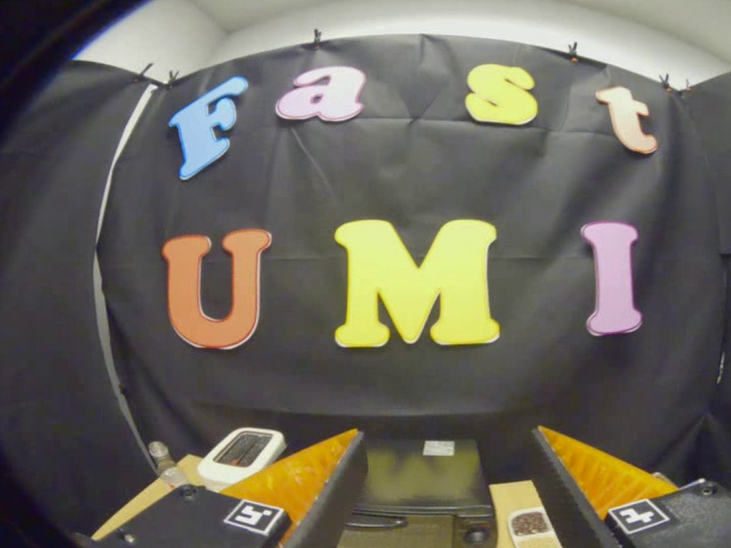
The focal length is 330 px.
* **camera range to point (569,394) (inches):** 23
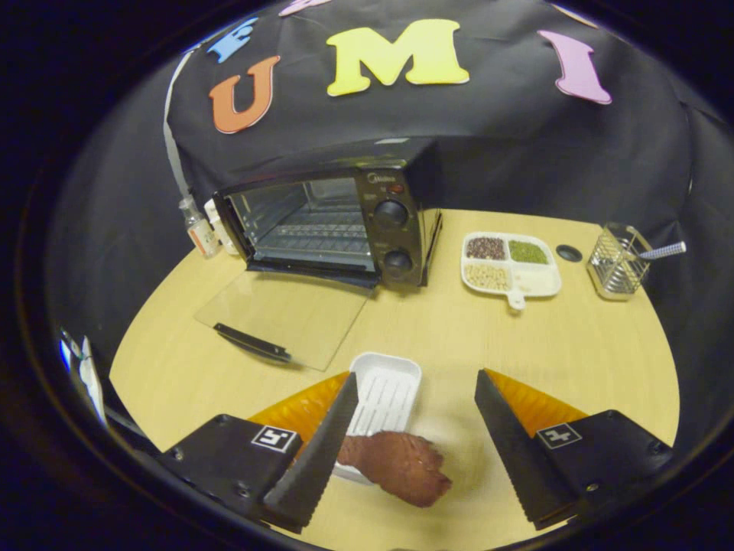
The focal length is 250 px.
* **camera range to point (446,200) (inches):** 23
